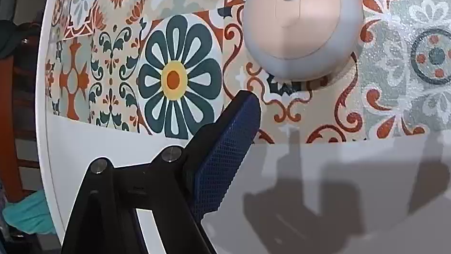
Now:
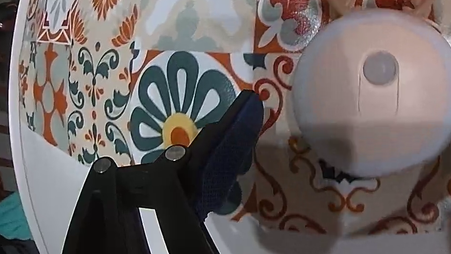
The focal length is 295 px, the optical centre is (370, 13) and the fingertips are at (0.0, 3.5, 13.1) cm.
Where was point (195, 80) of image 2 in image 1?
[185, 34]
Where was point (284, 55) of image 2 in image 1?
[243, 5]
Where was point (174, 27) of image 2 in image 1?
[171, 1]
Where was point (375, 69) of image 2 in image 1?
out of view
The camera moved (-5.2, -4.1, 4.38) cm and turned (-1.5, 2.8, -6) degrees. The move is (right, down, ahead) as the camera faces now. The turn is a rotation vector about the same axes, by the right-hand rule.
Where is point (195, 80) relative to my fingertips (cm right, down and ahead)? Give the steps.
Match in image 1: (185, 34)
Lens distortion: too large to triangulate
Depth ≈ 13.8 cm
Right of the camera ≈ -9.6 cm
Down from the camera ≈ 3.7 cm
From the fingertips = (right, down, depth) - fingertips = (-9.6, 3.7, 13.8) - (0.0, 3.5, 13.1) = (-9.6, 0.2, 0.7) cm
Would the fingertips close on that exact spot? no
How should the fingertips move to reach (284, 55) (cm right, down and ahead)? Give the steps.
Match in image 1: (243, 5)
Lens distortion: small
With the camera's turn undone = (243, 5) rotated by (1.5, -2.8, 6) degrees = (227, -17)
Disparity in y = -17 - 55 = -72 px
Pixels from centre = -17 - 13 = -30 px
Depth = (focal length × move down - pixels from centre × move ahead) / disparity = (295 × (-4.1) - (-30) × 4.38) / (-72) = (-1209.5 - (-131.4)) / (-72) = -1078.1 / (-72) = 15.0 cm
Right of the camera = (x - centre x) × depth / focal length = (284 - 370) × 15.0 / 295 = -4.4 cm
Down from the camera = (y - centre y) × depth / focal length = (55 - 13) × 15.0 / 295 = 2.1 cm
From the fingertips = (right, down, depth) - fingertips = (-4.4, 2.1, 15.0) - (0.0, 3.5, 13.1) = (-4.4, -1.4, 1.9) cm
Would the fingertips close on that exact spot? no
